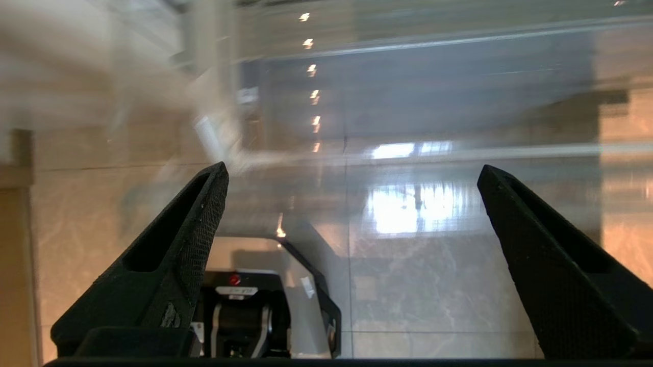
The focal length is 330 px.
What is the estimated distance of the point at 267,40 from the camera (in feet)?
1.239

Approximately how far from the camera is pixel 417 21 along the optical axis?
354 mm

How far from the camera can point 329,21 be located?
0.367m

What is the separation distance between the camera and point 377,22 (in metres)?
0.360
